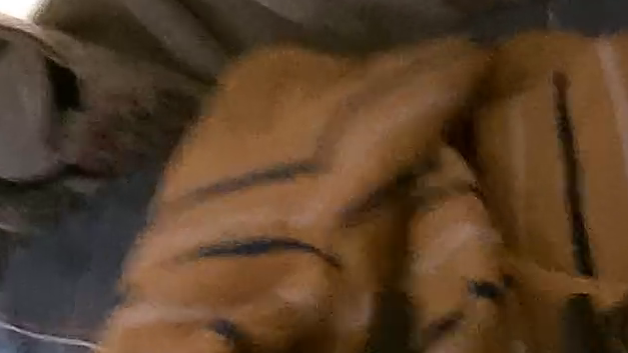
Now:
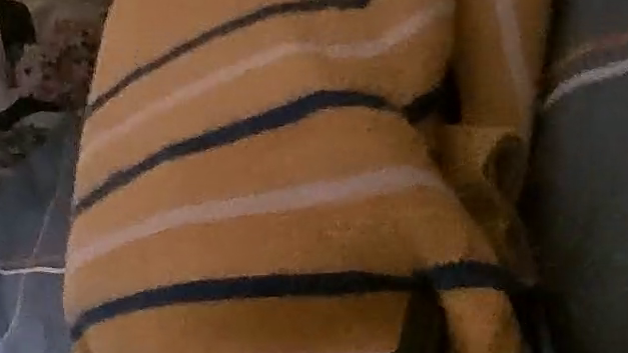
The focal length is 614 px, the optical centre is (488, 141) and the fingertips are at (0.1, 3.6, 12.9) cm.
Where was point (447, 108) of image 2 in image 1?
[584, 258]
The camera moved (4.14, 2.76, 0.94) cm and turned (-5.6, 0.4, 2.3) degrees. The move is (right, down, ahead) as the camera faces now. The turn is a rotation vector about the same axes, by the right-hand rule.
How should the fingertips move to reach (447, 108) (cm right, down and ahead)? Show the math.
Same point in image 1: (584, 258)
Lens distortion: small
Corrected for the turn = (584, 258) rotated by (5.6, -0.4, -2.3) degrees = (582, 193)
Disparity in x = 582 − 447 = 135 px
Pixels from centre = 582 − 488 = 94 px
Depth = (focal length × move right − pixels from centre × move ahead) / disparity = (614 × 4.14 − 94 × 0.94) / 135 = (2541.96 − 88.36) / 135 = 2453.6 / 135 = 18.2 cm
Right of the camera = (x − centre x) × depth / focal length = (447 − 488) × 18.2 / 614 = -1.2 cm
Down from the camera = (y − centre y) × depth / focal length = (108 − 141) × 18.2 / 614 = -1.0 cm
Offset = (right, down, depth) − fingertips = (-1.2, -1.0, 18.2) − (0.1, 3.6, 12.9) = (-1.3, -4.6, 5.3) cm
If I closed now, would that point be between the fingertips? no
